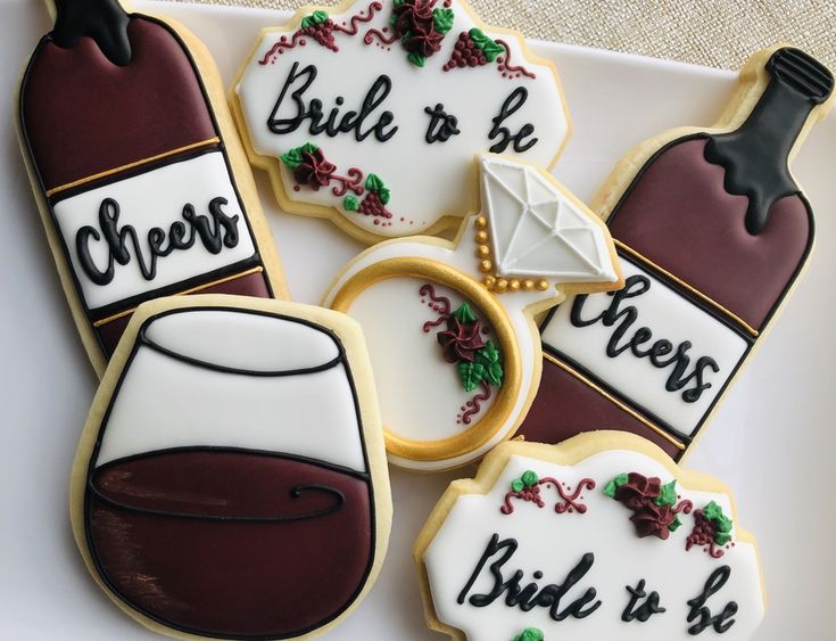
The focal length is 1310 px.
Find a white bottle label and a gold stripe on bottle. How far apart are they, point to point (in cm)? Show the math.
White bottle label: pixel (650, 348), depth ≈ 33.7 cm
Gold stripe on bottle: pixel (133, 166), depth ≈ 32.5 cm
Offset across the image ≈ 13.8 cm
Depth offset = 33.7 - 32.5 = 1.2 cm
Total distance = √(offset across the image² + depth offset²) = √(13.8² + 1.2²) = 13.9 cm
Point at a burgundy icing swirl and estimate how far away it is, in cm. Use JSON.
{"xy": [559, 489], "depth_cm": 33.1}
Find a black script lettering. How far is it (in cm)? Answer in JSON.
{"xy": [155, 238], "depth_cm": 32.5}
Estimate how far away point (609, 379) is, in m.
0.337
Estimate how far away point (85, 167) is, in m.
0.325
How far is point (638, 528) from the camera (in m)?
0.334
